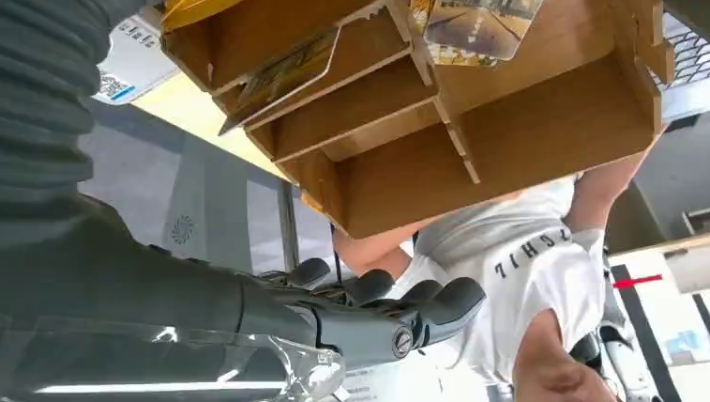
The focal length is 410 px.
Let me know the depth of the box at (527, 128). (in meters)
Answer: Close to 0.24 meters.
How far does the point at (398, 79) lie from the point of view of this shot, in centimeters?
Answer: Approximately 21 centimeters.
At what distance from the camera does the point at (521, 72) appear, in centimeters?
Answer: Maybe 24 centimeters.
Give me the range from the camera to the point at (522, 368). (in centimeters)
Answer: Roughly 74 centimeters from the viewpoint.
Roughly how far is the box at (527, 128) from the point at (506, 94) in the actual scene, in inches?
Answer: They're about 1 inch apart.
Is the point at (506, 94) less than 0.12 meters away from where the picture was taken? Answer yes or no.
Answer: No.
